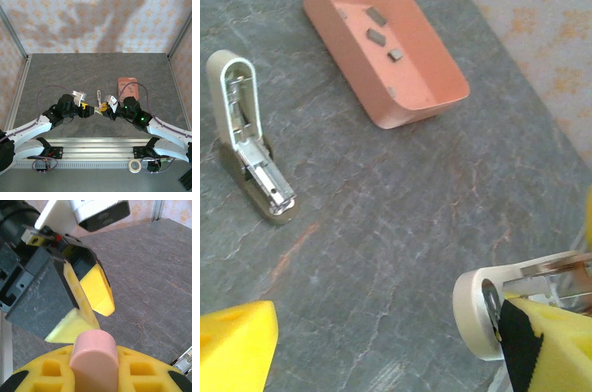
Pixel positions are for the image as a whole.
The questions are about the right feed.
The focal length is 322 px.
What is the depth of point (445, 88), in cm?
38.2
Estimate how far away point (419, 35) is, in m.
0.38
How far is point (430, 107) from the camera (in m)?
0.31
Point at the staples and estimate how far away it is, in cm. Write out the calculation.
Location: (377, 34)
Endpoints: (367, 31), (386, 43)
Apparent size = sqrt((386 - 367)^2 + (43 - 31)^2) = 22 px
Real size ≈ 2.5 cm
Depth = focal length * real size / apparent size = 322 * 2.5 / 22 = 36.6 cm
